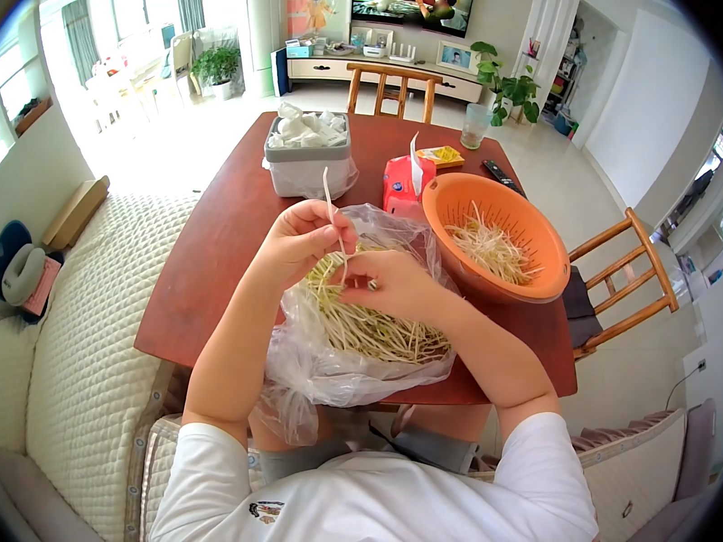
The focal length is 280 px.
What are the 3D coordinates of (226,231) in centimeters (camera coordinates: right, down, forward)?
(-25.1, -7.6, 47.0)

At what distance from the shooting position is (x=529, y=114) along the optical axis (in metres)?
1.704

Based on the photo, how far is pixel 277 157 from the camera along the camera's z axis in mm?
431

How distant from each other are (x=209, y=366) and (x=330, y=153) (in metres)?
0.370

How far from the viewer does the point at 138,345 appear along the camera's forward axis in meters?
0.337

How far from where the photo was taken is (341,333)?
341mm

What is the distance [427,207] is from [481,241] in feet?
0.351

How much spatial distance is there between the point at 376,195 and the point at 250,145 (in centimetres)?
37.3

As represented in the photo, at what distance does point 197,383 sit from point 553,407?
1.509 ft

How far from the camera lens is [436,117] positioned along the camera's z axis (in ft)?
9.085

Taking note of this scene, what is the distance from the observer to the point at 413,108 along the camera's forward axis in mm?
2423

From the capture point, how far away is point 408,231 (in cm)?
38.6

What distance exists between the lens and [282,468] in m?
0.402

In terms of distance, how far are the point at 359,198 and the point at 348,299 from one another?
31.2 cm

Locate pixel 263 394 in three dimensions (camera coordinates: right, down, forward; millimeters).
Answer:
(-137, 175, 346)

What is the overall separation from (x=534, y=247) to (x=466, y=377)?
28.9 cm

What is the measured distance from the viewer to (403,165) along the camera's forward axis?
0.510m

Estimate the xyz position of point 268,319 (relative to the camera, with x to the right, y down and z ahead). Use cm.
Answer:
(-10.8, 5.6, 30.7)
